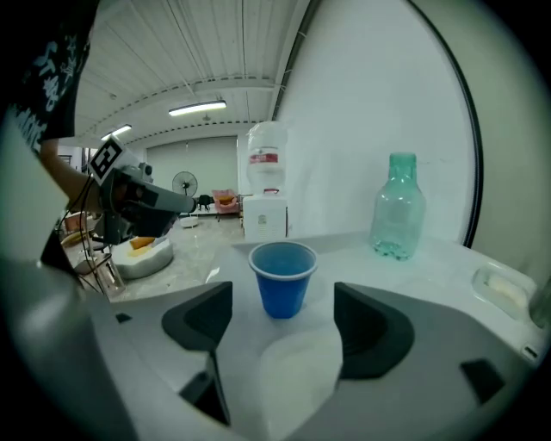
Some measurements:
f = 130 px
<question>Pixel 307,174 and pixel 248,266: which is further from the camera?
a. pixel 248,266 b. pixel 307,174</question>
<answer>b</answer>
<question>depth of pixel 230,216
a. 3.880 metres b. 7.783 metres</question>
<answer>a</answer>
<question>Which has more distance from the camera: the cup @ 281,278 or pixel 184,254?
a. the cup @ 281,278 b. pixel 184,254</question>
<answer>b</answer>
